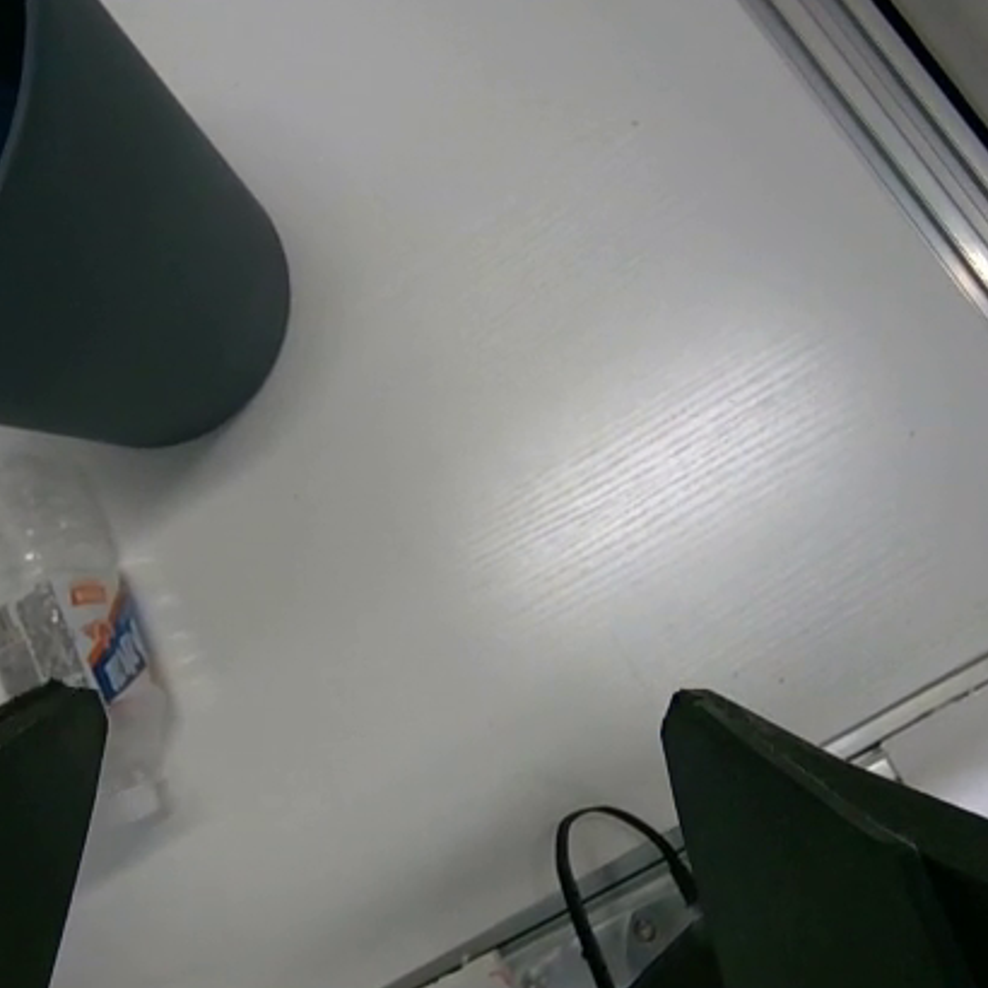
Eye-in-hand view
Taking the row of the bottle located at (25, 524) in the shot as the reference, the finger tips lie below it.
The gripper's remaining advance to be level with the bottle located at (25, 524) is 29.1 cm.
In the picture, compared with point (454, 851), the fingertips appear higher.
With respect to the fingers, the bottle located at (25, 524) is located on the left.
